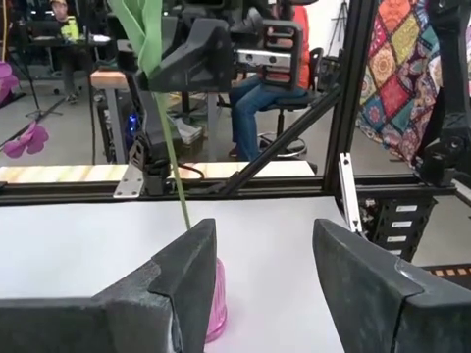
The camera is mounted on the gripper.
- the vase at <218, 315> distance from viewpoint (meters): 0.38
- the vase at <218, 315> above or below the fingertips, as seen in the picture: below
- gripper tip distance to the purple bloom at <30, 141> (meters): 0.26
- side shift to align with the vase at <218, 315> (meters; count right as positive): -0.03
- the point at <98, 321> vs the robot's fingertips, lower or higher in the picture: lower
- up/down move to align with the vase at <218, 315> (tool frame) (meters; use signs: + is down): 0.23
